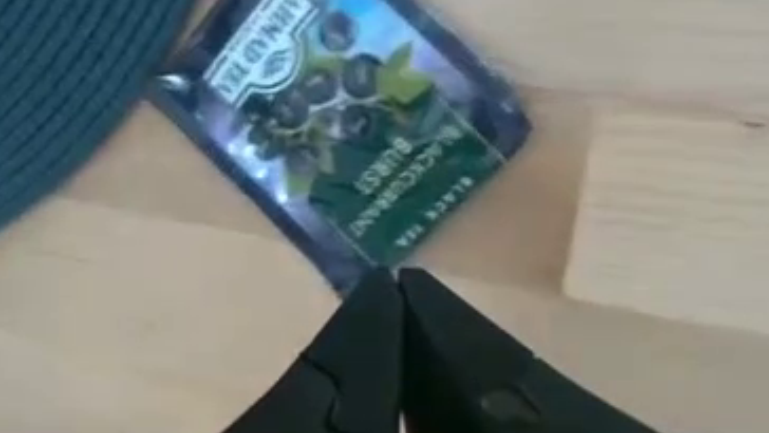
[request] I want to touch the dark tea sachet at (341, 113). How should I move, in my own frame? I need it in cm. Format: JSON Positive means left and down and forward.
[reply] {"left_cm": 1.1, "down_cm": -1.6, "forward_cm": 5.9}
